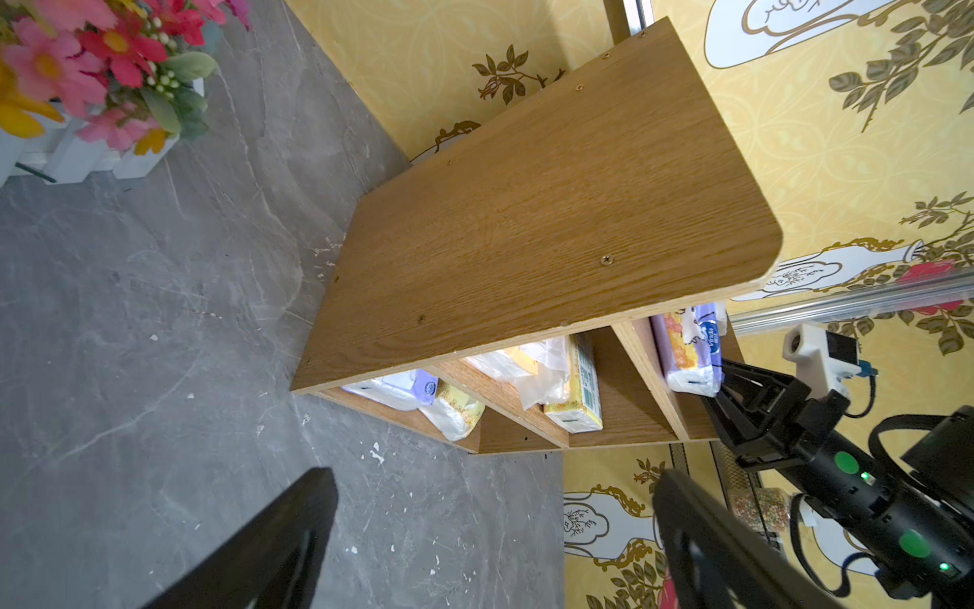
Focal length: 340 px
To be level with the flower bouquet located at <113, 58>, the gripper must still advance 11.3 cm.
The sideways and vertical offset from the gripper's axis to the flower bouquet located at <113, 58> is 16.3 cm left and 10.7 cm up.
